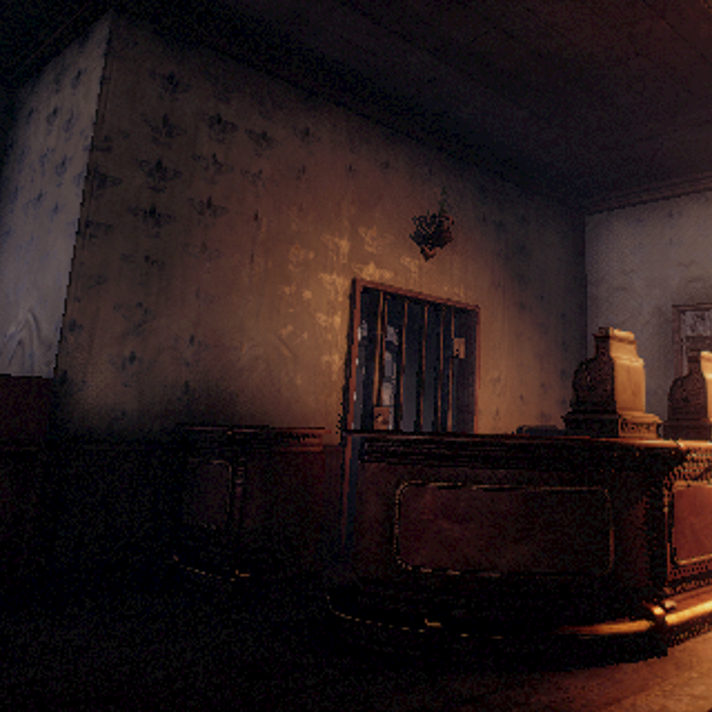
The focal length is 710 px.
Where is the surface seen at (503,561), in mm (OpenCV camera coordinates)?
(708, 933, 3388)

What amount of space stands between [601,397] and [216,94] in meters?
3.60

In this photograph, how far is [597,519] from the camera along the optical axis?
135 inches

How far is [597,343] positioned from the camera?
3876mm

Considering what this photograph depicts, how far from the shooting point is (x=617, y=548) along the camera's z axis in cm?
347

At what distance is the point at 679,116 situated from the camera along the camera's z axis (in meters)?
6.09

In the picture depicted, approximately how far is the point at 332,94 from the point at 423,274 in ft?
6.10

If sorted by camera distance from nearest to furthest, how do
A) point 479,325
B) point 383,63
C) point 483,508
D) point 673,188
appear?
point 483,508 → point 383,63 → point 479,325 → point 673,188

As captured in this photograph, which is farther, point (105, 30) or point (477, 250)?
point (477, 250)

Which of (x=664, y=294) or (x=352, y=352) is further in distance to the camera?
(x=664, y=294)

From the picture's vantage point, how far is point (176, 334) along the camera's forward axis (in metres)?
5.14

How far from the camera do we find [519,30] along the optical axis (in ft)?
16.2

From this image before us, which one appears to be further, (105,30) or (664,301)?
(664,301)

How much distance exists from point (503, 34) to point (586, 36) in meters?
0.63

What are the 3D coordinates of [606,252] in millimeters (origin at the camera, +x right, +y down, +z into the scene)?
(3110, -1286, 8365)

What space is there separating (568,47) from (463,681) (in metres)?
4.41

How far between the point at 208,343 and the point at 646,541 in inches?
126

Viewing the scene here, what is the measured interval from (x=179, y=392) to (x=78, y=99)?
2.18 m

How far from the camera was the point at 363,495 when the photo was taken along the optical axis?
12.3 ft

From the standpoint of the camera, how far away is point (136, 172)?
4.97 metres

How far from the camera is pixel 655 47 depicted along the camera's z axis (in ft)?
16.4

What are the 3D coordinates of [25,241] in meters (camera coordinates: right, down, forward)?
(-2.37, -0.88, 5.50)

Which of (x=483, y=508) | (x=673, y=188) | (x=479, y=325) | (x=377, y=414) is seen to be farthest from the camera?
(x=673, y=188)
